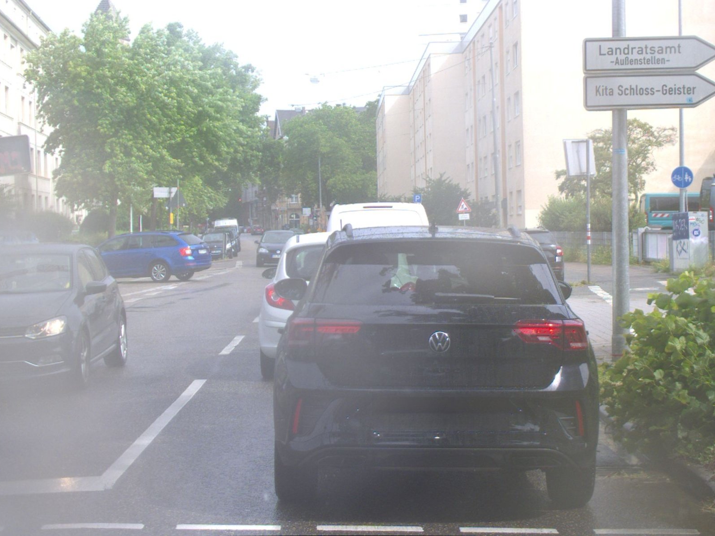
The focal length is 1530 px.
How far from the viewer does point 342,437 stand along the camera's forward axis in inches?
312

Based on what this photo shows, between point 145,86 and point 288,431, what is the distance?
58.3 metres

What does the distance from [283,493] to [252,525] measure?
0.23 metres

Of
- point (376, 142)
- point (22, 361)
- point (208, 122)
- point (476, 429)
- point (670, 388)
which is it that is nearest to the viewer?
point (476, 429)

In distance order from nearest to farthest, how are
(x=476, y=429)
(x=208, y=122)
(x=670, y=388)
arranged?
(x=476, y=429), (x=670, y=388), (x=208, y=122)

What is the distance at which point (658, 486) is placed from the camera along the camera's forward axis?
930 centimetres

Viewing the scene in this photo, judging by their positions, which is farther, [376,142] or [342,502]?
[376,142]

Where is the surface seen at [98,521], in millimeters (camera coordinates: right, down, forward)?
(-1362, 1328, 8056)

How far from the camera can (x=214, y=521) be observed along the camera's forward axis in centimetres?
792

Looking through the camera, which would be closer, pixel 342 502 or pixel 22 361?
pixel 342 502

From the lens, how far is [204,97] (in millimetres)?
66031

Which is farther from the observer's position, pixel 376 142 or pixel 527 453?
pixel 376 142

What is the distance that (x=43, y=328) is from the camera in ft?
48.3

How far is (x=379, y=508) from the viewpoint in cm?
797

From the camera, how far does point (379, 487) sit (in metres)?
7.93

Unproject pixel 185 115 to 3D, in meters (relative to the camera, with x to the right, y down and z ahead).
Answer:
(-7.40, -6.51, 65.87)

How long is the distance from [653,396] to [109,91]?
5568 centimetres

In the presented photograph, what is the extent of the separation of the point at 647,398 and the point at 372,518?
2774 millimetres

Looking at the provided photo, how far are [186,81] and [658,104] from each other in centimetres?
5058

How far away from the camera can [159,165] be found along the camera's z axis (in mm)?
63444

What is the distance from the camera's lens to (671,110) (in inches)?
616

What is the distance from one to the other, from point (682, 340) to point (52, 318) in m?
7.03

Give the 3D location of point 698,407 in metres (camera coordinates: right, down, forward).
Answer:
(2.12, 0.86, 9.53)
